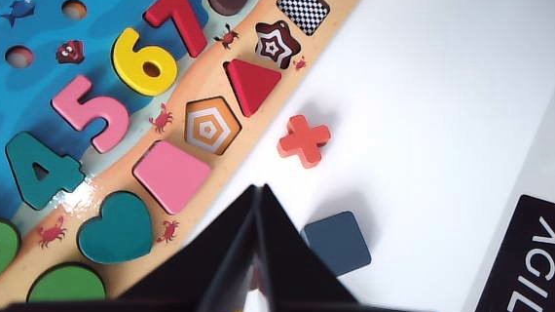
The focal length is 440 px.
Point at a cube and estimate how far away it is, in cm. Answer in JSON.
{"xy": [337, 242], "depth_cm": 28.1}
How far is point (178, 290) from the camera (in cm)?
6.9
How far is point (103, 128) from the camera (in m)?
0.260
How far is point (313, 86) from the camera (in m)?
0.332
